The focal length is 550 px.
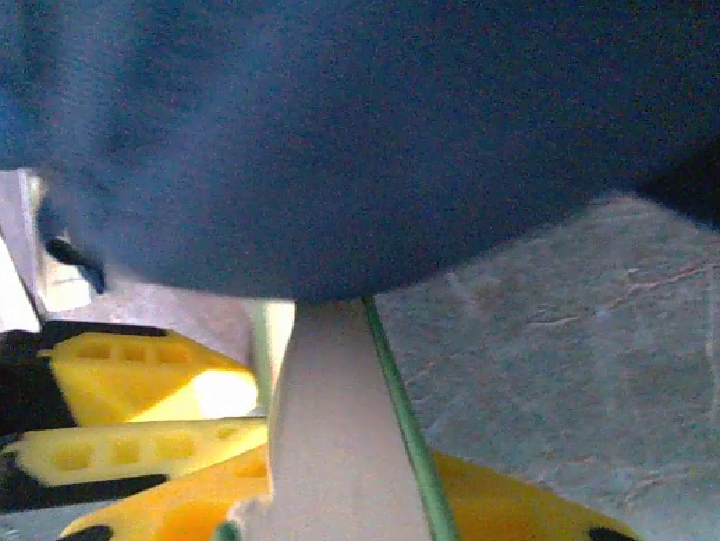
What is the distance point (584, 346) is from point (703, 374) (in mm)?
20

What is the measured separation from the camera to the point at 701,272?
0.089 m

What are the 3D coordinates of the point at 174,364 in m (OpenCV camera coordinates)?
(-0.062, 0.031, 0.180)

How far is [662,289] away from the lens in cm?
9.4

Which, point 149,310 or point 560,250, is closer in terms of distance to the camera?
point 560,250

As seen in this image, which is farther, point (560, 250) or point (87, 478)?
point (87, 478)

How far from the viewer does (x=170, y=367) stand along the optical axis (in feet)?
0.580

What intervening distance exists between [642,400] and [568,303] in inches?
0.85

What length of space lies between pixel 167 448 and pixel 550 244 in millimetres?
106

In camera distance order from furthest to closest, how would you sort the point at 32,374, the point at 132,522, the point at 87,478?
the point at 32,374 → the point at 87,478 → the point at 132,522

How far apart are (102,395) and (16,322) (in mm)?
317

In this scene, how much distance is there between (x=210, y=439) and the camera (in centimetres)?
14.4

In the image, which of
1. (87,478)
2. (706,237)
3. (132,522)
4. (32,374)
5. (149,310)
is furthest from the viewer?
(149,310)

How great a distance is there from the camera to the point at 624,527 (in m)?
0.065

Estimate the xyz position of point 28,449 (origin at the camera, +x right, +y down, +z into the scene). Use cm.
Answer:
(-7.9, 4.3, 12.8)

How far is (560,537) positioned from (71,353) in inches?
6.15

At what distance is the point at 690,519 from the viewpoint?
9.9 centimetres

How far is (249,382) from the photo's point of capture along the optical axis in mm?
185

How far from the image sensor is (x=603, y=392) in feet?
0.345

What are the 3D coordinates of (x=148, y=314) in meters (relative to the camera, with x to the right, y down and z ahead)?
(-0.097, 0.020, 0.246)

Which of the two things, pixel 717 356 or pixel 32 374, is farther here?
pixel 32 374

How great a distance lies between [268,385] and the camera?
0.186 meters
